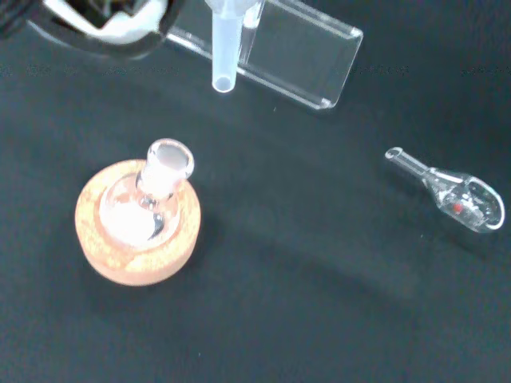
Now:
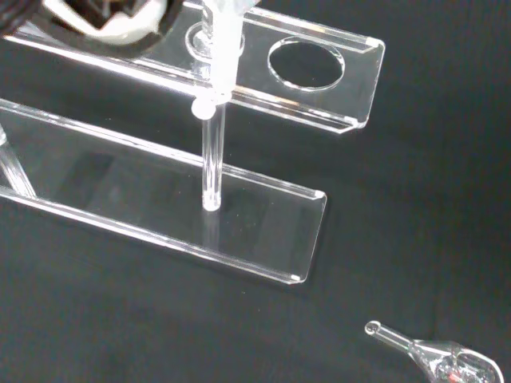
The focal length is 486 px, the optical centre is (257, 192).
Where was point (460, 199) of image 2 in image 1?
[486, 62]
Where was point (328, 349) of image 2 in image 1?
[349, 166]
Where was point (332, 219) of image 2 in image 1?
[365, 57]
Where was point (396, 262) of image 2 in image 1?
[420, 105]
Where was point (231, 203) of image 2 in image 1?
[269, 25]
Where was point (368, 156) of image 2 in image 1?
[405, 8]
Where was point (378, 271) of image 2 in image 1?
[403, 110]
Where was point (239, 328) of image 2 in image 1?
[269, 135]
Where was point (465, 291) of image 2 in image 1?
[480, 139]
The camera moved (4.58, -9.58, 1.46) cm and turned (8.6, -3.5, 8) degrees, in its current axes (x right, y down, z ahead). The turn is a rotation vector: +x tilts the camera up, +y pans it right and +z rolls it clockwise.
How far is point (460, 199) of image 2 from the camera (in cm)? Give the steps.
Match in image 1: (486, 62)
Lens distortion: small
With the camera's turn undone = (486, 62) rotated by (-8.6, 3.5, -8) degrees = (499, 103)
Parallax in y = 103 - 199 = -96 px
Pixels from centre = 103 - 192 = -89 px
Depth = (focal length · move down - pixels from centre · move ahead) / parallax = (486 · (-9.58) - (-89) · 1.46) / (-96) = (-4655.88 - (-129.94)) / (-96) = -4525.94 / (-96) = 47.1 cm
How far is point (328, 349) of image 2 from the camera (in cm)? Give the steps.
Match in image 1: (349, 166)
Lens distortion: small
With the camera's turn undone = (349, 166) rotated by (-8.6, 3.5, -8) degrees = (381, 224)
Parallax in y = 224 - 349 = -125 px
Pixels from centre = 224 - 192 = 32 px
Depth = (focal length · move down - pixels from centre · move ahead) / parallax = (486 · (-9.58) - 32 · 1.46) / (-125) = (-4655.88 - 46.72) / (-125) = -4702.6 / (-125) = 37.6 cm
